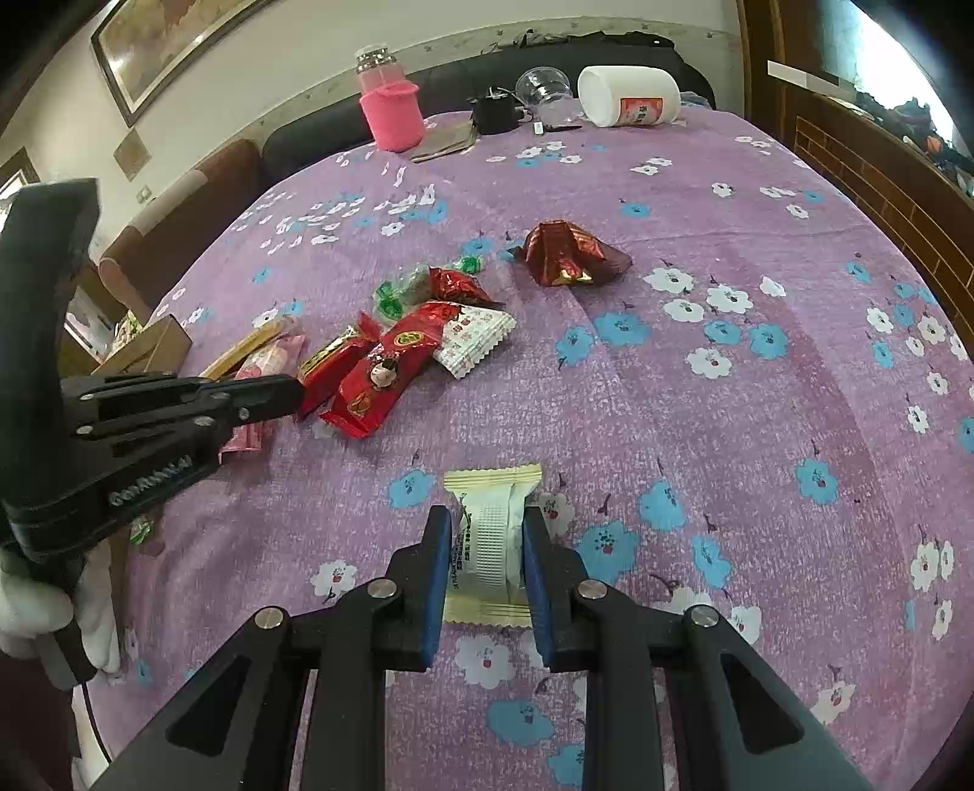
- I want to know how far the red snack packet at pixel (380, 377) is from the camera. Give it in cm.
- Roughly 16.1 centimetres
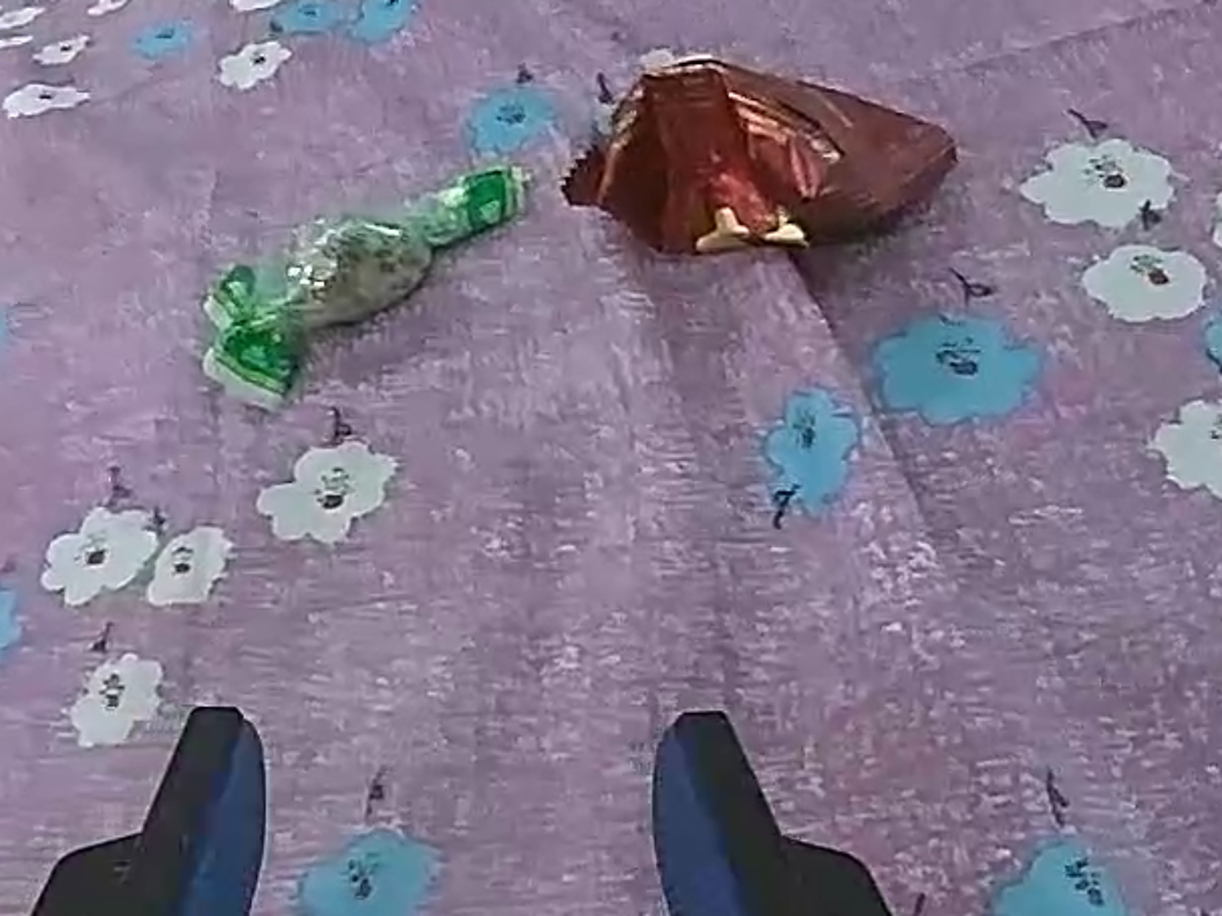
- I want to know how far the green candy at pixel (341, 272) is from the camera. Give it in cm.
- Roughly 23.5 centimetres
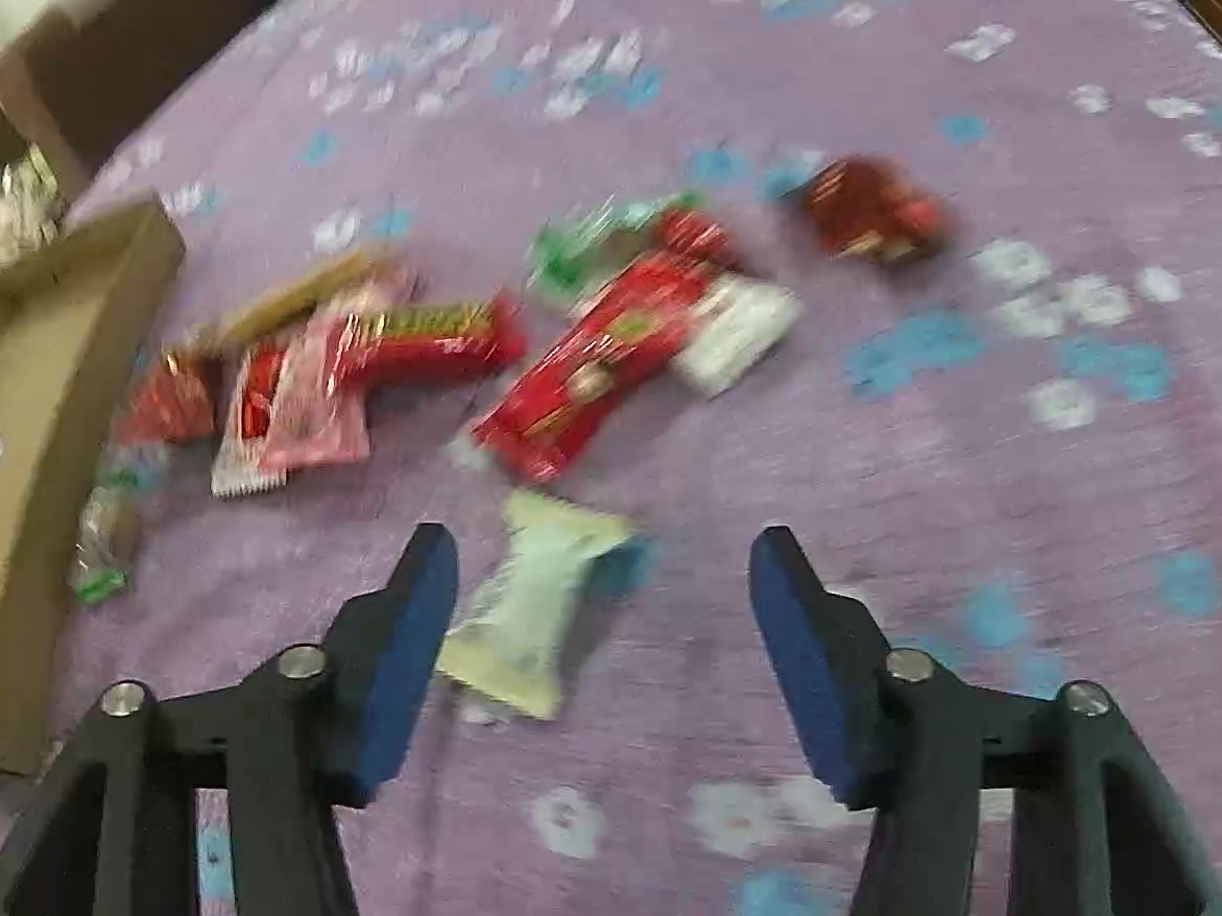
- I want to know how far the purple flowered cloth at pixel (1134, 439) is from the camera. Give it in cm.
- Roughly 15.0 centimetres
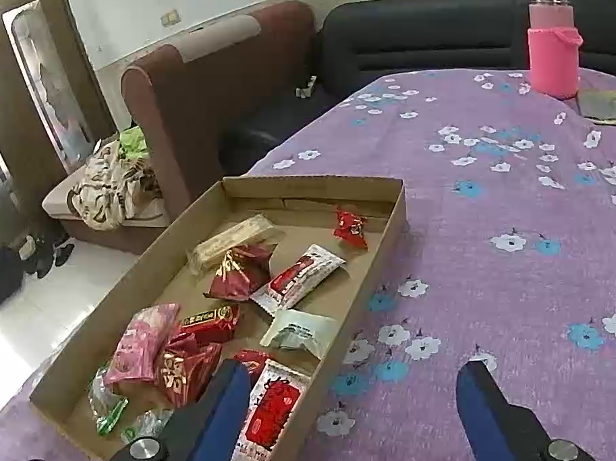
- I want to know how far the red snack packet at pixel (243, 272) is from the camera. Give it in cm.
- Roughly 31.6 centimetres
